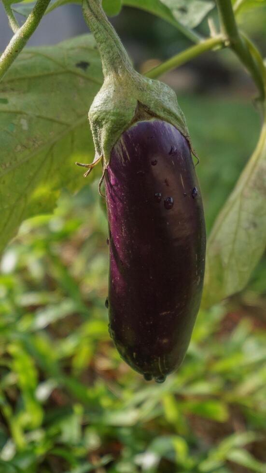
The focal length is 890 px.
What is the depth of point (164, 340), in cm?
46.7
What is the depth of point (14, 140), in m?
0.50
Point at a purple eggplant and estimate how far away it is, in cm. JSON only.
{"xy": [153, 246], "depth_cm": 44.2}
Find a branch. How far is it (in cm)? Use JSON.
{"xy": [186, 56], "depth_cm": 56.7}
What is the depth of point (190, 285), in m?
0.46
